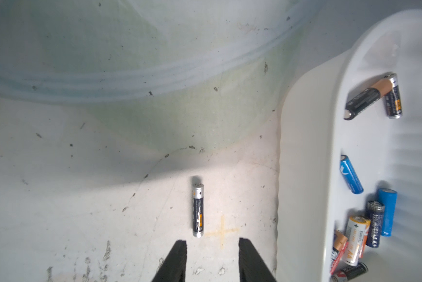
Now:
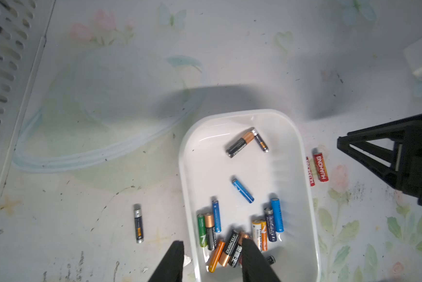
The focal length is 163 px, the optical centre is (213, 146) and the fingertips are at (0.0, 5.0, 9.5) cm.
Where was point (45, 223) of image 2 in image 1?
[46, 193]
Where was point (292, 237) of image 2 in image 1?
[401, 245]
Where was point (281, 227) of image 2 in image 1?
[388, 229]
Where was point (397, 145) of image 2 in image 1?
out of view
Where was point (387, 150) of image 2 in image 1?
out of view
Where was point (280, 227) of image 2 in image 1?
[387, 229]
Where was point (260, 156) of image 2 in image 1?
[384, 124]
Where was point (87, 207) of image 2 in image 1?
[118, 174]
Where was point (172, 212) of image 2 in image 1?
[246, 193]
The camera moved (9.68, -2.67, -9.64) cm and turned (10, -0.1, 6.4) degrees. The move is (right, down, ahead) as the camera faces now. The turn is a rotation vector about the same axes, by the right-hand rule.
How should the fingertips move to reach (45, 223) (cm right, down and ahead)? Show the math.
Match in image 1: (46, 193)
Lens distortion: small, but non-square pixels can throw off triangulation
Depth ≈ 20.6 cm
Right of the camera ≈ -21.3 cm
Down from the camera ≈ 9.0 cm
Offset = (right, down, depth) - fingertips = (-21.3, 9.0, 20.6) - (0.0, 5.0, 9.5) = (-21.3, 4.0, 11.1) cm
Would closing now pinch that exact spot? no
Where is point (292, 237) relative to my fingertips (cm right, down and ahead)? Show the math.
Match in image 1: (401, 245)
Lens distortion: small
With the camera's turn undone = (401, 245) rotated by (-10, 0.1, -6.4) degrees = (438, 263)
Disparity in x = 438 - 292 = 146 px
Pixels from centre = 438 - 213 = 225 px
Depth = (focal length × move right - pixels from centre × move ahead) / disparity = (163 × 9.68 - 225 × (-9.64)) / 146 = (1577.84 - (-2169)) / 146 = 3746.84 / 146 = 25.7 cm
Right of the camera ≈ 12.5 cm
Down from the camera ≈ 13.4 cm
Offset = (right, down, depth) - fingertips = (12.5, 13.4, 25.7) - (0.0, 5.0, 9.5) = (12.5, 8.4, 16.2) cm
Would closing now pinch that exact spot? no
